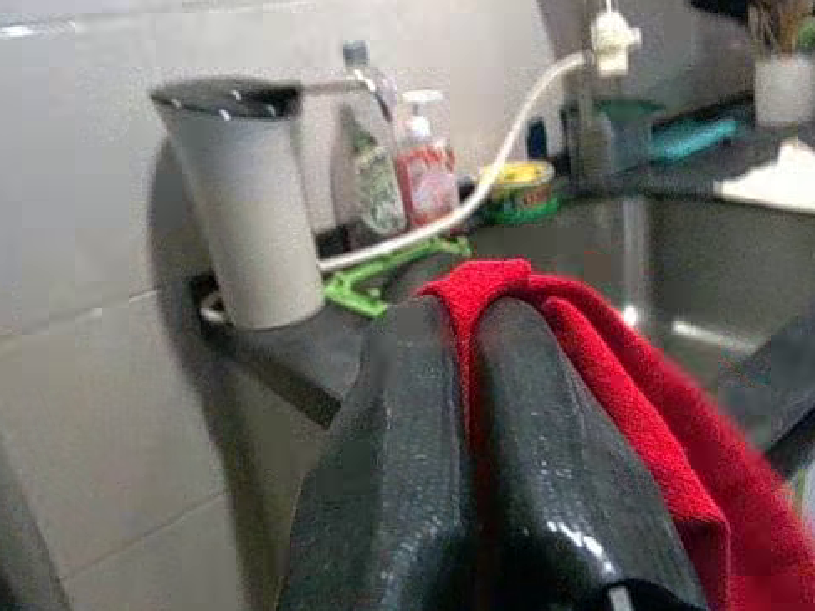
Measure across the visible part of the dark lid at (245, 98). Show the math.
Physical size ~ 14.1 cm
Edges: (151, 98), (300, 98)
Size in the image = 300 - 151 = 149 px
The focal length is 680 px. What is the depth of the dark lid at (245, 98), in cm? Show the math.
Distance from the camera = focal length * physical size / size in the image = 680 * 14.1 / 149 = 64.3 cm
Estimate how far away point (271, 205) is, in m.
0.67
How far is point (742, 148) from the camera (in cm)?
104.2
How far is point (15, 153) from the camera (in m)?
0.64
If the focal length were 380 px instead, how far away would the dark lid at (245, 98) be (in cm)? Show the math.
Distance from the camera = focal length * physical size / size in the image = 380 * 14.1 / 149 = 36.0 cm
